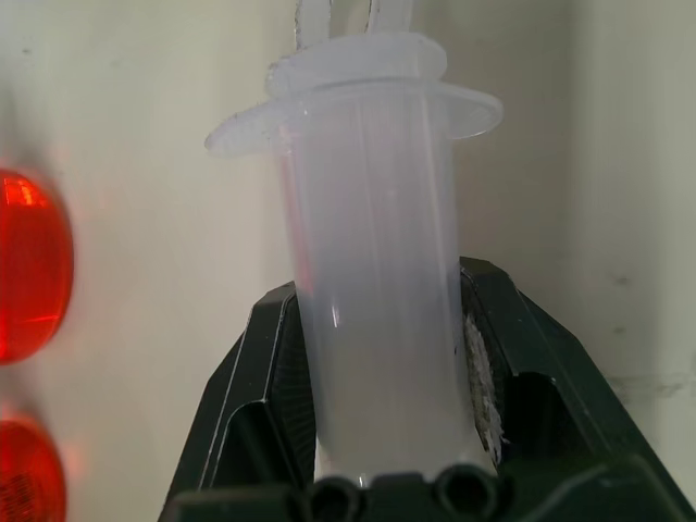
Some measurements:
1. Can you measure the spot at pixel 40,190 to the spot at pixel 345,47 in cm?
17.0 centimeters.
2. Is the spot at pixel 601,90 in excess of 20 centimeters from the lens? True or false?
False.
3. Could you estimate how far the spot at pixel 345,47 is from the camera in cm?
7.5 centimeters.
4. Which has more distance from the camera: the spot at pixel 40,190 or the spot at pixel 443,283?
The spot at pixel 40,190.
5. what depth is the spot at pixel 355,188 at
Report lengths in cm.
7.4 centimeters.
